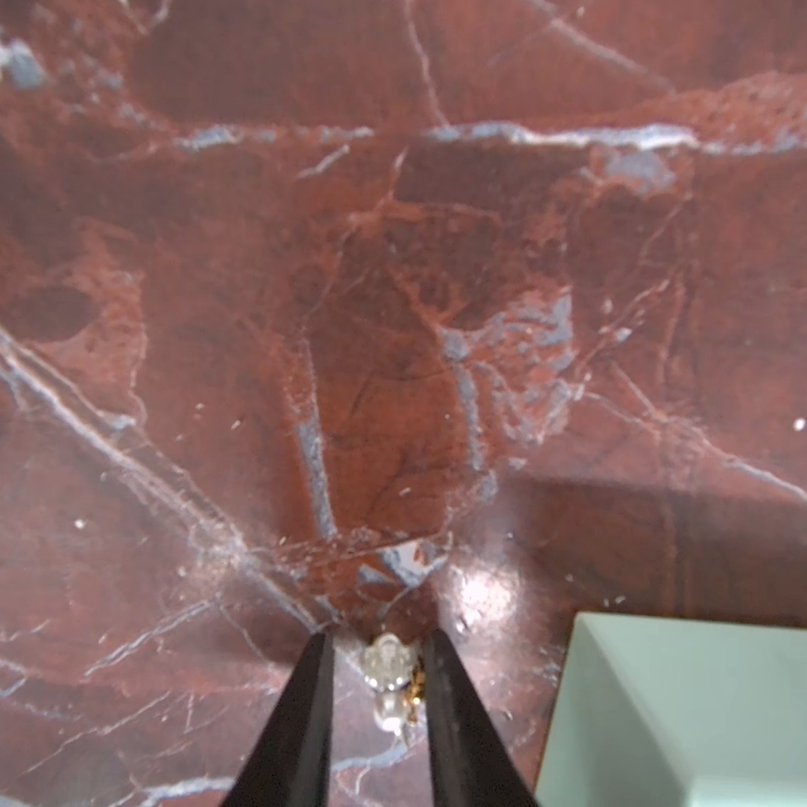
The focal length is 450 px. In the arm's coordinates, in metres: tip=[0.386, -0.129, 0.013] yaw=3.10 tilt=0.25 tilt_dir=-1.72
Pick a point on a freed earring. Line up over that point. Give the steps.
Freed earring: at (389, 670)
Where the gripper would land: (379, 657)
Error right in the image ≈ 0.002 m
Error up in the image ≈ -0.001 m
Image right, in the arm's axes = (cos(yaw), sin(yaw)) = (cos(3.10), sin(3.10)) = (-0.999, 0.042)
Image up, in the arm's axes = (-sin(yaw), cos(yaw)) = (-0.042, -0.999)
Move = error right * image right + error up * image up = 0.002 * (-0.999, 0.042) + (-0.001) * (-0.042, -0.999) = (-0.002, 0.001) m
Goal = tip + move = (0.386, -0.129) + (-0.002, 0.001) = (0.384, -0.128) m
Distance to move = sqrt((-0.002)^2 + 0.001^2) = 0.002 m
Lined up already (within 0.02 m)? 0.002 < 0.02, so yes
